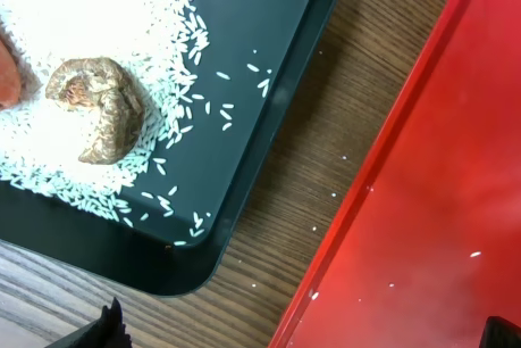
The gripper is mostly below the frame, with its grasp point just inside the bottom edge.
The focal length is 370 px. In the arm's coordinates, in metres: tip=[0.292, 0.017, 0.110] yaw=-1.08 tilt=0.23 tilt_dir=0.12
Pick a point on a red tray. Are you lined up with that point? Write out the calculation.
Red tray: pixel (502, 217)
Where the gripper would land: (285, 213)
Error right in the image ≈ 0.133 m
Error up in the image ≈ -0.003 m
Image right, in the arm's axes = (cos(yaw), sin(yaw)) = (cos(-1.08), sin(-1.08)) = (0.471, -0.882)
Image up, in the arm's axes = (-sin(yaw), cos(yaw)) = (0.882, 0.471)
Move = error right · image right + error up · image up = 0.133 · (0.471, -0.882) + (-0.003) · (0.882, 0.471) = (0.060, -0.119) m
Target = tip + move = (0.292, 0.017) + (0.060, -0.119) = (0.352, -0.102) m
Distance to move = √(0.060² + (-0.119)²) = 0.133 m
Lined up (within 0.02 m)? 0.133 ≥ 0.02, so no
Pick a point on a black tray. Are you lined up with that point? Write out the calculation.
Black tray: pixel (124, 254)
Where the gripper would land: (285, 213)
Error right in the image ≈ -0.085 m
Error up in the image ≈ -0.016 m
Image right, in the arm's axes = (cos(yaw), sin(yaw)) = (cos(-1.08), sin(-1.08)) = (0.471, -0.882)
Image up, in the arm's axes = (-sin(yaw), cos(yaw)) = (0.882, 0.471)
Move = error right · image right + error up · image up = -0.085 · (0.471, -0.882) + (-0.016) · (0.882, 0.471) = (-0.054, 0.067) m
Target = tip + move = (0.292, 0.017) + (-0.054, 0.067) = (0.238, 0.084) m
Distance to move = √((-0.054)² + 0.067²) = 0.086 m
Lined up (within 0.02 m)? 0.086 ≥ 0.02, so no
